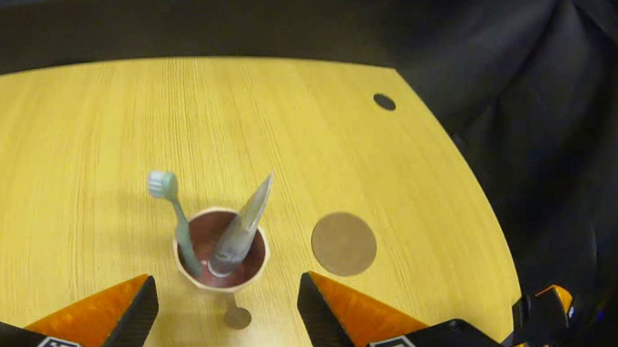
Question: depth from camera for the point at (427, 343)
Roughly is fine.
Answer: 8 centimeters

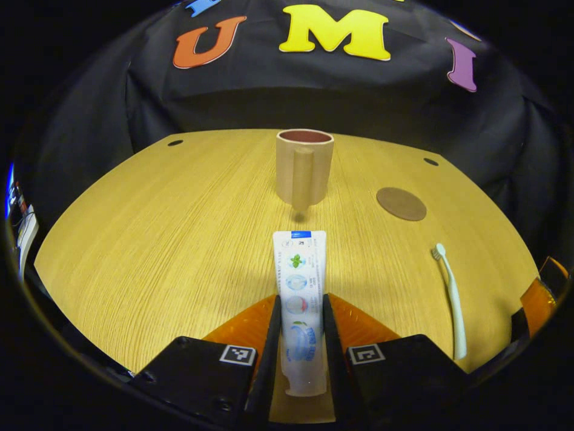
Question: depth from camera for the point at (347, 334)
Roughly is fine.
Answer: 8 centimeters

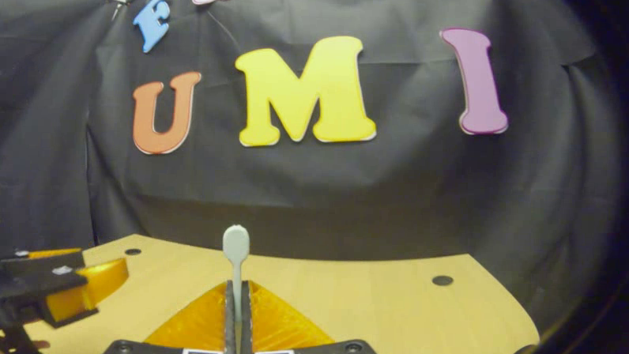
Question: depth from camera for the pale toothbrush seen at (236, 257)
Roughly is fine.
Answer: 13 centimeters

